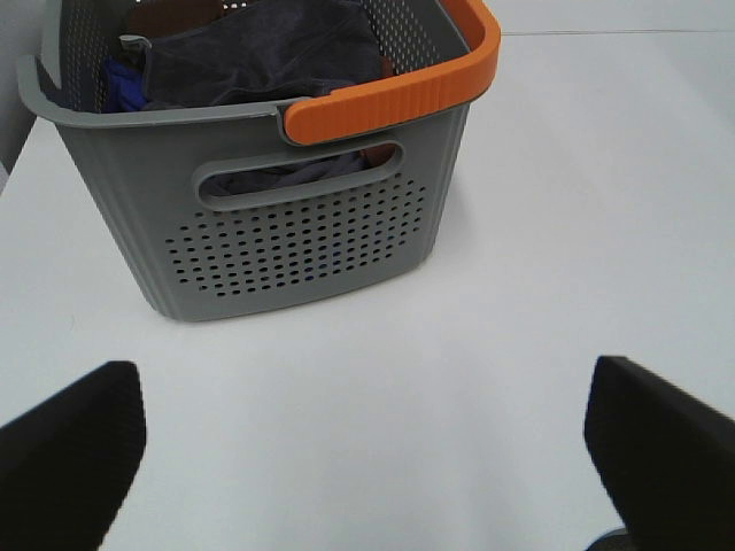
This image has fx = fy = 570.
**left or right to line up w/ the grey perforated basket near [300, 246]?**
left

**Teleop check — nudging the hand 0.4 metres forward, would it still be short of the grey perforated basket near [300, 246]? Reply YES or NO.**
NO

